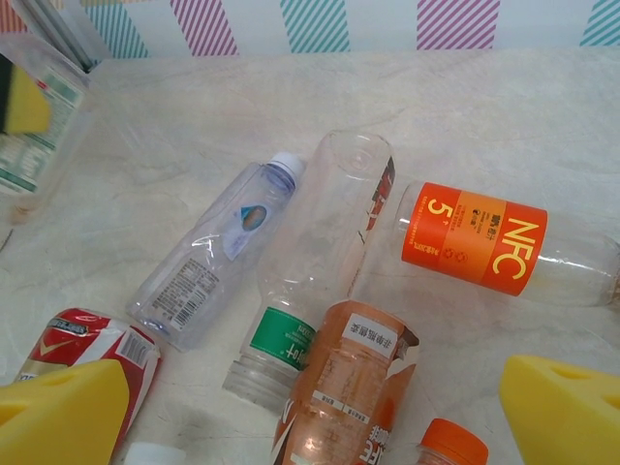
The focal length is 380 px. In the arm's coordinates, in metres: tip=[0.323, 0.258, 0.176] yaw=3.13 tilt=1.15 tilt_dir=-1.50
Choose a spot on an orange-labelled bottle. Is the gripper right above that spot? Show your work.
Orange-labelled bottle: pixel (475, 238)
Going straight down, the gripper lands at: (358, 457)
Error right in the picture ≈ 0.082 m
Error up in the picture ≈ 0.111 m
Picture right, in the arm's axes = (cos(yaw), sin(yaw)) = (cos(3.13), sin(3.13)) = (-1.000, 0.012)
Picture up, in the arm's axes = (-sin(yaw), cos(yaw)) = (-0.012, -1.000)
Move = error right * picture right + error up * picture up = 0.082 * (-1.000, 0.012) + 0.111 * (-0.012, -1.000) = (-0.083, -0.110) m
New position = tip + move = (0.323, 0.258) + (-0.083, -0.110) = (0.240, 0.148) m
Distance to move = sqrt((-0.083)^2 + (-0.110)^2) = 0.138 m
Lined up (within 0.02 m)? 0.138 >= 0.02, so no
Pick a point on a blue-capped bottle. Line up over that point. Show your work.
Blue-capped bottle: pixel (218, 258)
Going straight down, the gripper lands at: (358, 457)
Error right in the picture ≈ -0.089 m
Error up in the picture ≈ 0.130 m
Picture right, in the arm's axes = (cos(yaw), sin(yaw)) = (cos(3.13), sin(3.13)) = (-1.000, 0.012)
Picture up, in the arm's axes = (-sin(yaw), cos(yaw)) = (-0.012, -1.000)
Move = error right * picture right + error up * picture up = -0.089 * (-1.000, 0.012) + 0.130 * (-0.012, -1.000) = (0.087, -0.131) m
New position = tip + move = (0.323, 0.258) + (0.087, -0.131) = (0.410, 0.127) m
Distance to move = sqrt(0.087^2 + (-0.131)^2) = 0.157 m
Lined up before moving (within 0.02 m)? 0.157 >= 0.02, so no
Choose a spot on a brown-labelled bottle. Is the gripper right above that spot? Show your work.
Brown-labelled bottle: pixel (339, 387)
Going straight down, the gripper lands at: (358, 457)
Error right in the picture ≈ -0.005 m
Error up in the picture ≈ 0.029 m
Picture right, in the arm's axes = (cos(yaw), sin(yaw)) = (cos(3.13), sin(3.13)) = (-1.000, 0.012)
Picture up, in the arm's axes = (-sin(yaw), cos(yaw)) = (-0.012, -1.000)
Move = error right * picture right + error up * picture up = -0.005 * (-1.000, 0.012) + 0.029 * (-0.012, -1.000) = (0.005, -0.029) m
New position = tip + move = (0.323, 0.258) + (0.005, -0.029) = (0.328, 0.229) m
Distance to move = sqrt(0.005^2 + (-0.029)^2) = 0.029 m
Lined up (within 0.02 m)? 0.029 >= 0.02, so no
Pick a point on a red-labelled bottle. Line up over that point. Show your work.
Red-labelled bottle: pixel (82, 349)
Going straight down, the gripper lands at: (358, 457)
Error right in the picture ≈ -0.162 m
Error up in the picture ≈ 0.062 m
Picture right, in the arm's axes = (cos(yaw), sin(yaw)) = (cos(3.13), sin(3.13)) = (-1.000, 0.012)
Picture up, in the arm's axes = (-sin(yaw), cos(yaw)) = (-0.012, -1.000)
Move = error right * picture right + error up * picture up = -0.162 * (-1.000, 0.012) + 0.062 * (-0.012, -1.000) = (0.161, -0.064) m
New position = tip + move = (0.323, 0.258) + (0.161, -0.064) = (0.484, 0.194) m
Distance to move = sqrt(0.161^2 + (-0.064)^2) = 0.173 m
Lined up before moving (within 0.02 m)? 0.173 >= 0.02, so no
